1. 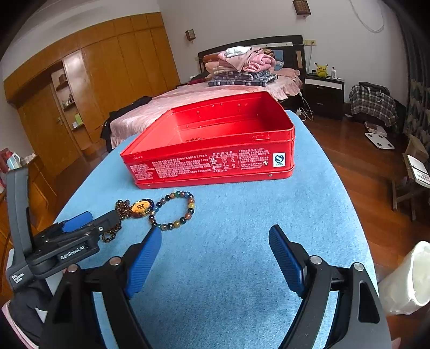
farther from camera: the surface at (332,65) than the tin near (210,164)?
yes
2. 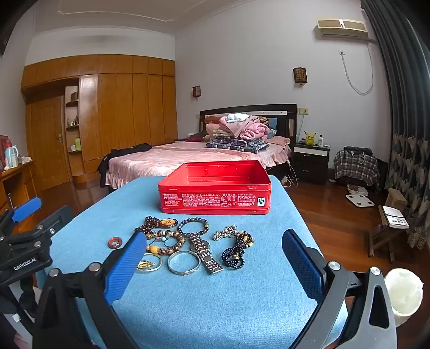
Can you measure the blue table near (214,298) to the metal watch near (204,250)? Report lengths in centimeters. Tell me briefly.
Best guess: 8.4 cm.
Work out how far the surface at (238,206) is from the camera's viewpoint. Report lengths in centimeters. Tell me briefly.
About 34.2 cm from the camera.
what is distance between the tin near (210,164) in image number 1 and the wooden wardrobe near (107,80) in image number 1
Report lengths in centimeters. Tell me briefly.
It comes to 334.9 cm.
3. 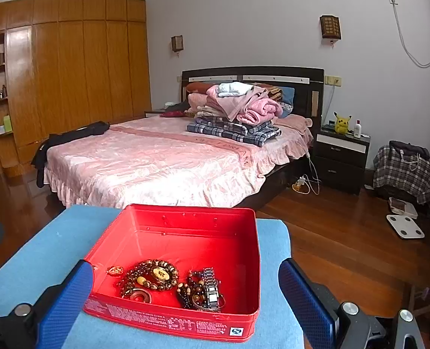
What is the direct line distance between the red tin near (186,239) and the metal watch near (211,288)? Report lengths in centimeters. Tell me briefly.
About 14.5 cm, straight-line.
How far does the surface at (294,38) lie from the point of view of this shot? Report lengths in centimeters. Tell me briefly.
The surface at (294,38) sits about 202.7 cm away.
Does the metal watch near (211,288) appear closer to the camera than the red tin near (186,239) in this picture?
yes
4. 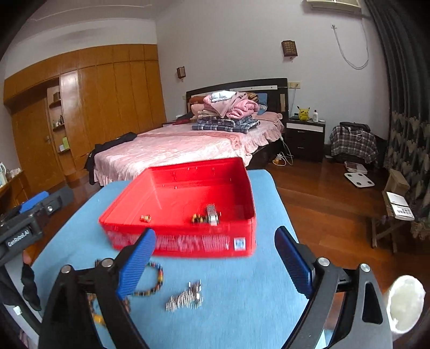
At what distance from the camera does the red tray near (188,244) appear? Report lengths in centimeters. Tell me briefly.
Roughly 21.0 cm from the viewpoint.
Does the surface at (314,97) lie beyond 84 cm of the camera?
yes
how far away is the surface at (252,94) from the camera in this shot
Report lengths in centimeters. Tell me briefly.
Roughly 170.6 cm from the viewpoint.
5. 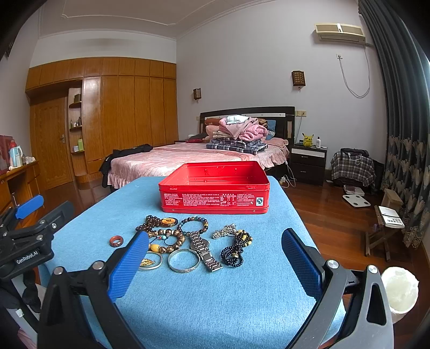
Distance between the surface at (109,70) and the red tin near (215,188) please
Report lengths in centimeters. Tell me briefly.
I get 365.7 cm.
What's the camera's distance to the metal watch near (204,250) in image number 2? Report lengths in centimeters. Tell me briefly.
Estimated at 23.6 cm.
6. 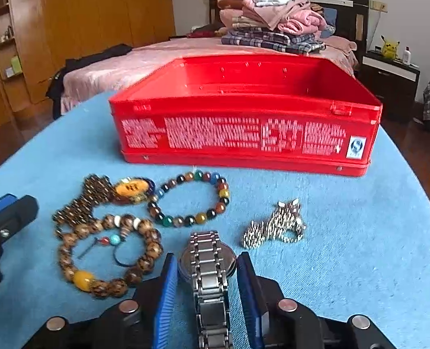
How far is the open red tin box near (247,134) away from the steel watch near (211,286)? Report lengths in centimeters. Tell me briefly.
~13.0 cm
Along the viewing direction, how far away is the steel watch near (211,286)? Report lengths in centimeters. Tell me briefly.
The depth is 10.5 cm.
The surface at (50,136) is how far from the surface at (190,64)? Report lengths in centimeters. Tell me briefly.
roughly 26.6 cm
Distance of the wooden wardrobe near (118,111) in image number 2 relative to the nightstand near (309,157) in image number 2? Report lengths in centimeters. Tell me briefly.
Around 340.3 cm, point to point.
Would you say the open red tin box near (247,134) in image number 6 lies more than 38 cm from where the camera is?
no
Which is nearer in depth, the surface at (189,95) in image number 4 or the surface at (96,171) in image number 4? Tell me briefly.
Should be the surface at (96,171) in image number 4.
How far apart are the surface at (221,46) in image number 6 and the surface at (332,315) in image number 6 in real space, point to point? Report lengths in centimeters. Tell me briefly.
Around 151.9 cm, point to point.
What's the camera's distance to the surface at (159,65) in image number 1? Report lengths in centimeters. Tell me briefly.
Its depth is about 275.8 cm.
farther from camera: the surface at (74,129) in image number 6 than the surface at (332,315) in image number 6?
yes
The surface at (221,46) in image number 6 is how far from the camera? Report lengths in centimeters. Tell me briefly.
Around 136.2 cm.
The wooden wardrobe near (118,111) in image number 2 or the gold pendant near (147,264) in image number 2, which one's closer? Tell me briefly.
The nearer one is the gold pendant.
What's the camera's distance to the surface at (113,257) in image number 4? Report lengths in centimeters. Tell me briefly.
Roughly 22.7 cm from the viewpoint.
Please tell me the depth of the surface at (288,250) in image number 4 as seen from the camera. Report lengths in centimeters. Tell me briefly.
I'd say 8.4 cm.
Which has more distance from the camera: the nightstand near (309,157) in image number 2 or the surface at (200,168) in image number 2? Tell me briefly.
The nightstand near (309,157) in image number 2 is deeper.
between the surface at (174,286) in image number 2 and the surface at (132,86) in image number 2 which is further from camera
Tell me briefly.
The surface at (132,86) in image number 2 is more distant.
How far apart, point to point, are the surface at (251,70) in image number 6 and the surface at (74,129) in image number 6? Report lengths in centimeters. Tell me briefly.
Somewhere around 30.2 cm.
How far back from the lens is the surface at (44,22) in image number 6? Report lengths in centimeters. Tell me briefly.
Its depth is about 199.5 cm.
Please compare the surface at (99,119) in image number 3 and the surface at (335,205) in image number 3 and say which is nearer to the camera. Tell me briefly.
Going with the surface at (335,205) in image number 3.
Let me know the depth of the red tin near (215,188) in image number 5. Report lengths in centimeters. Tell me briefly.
It's 33.8 cm away.
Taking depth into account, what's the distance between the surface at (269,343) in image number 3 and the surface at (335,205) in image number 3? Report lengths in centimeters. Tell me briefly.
My estimate is 161.3 cm.
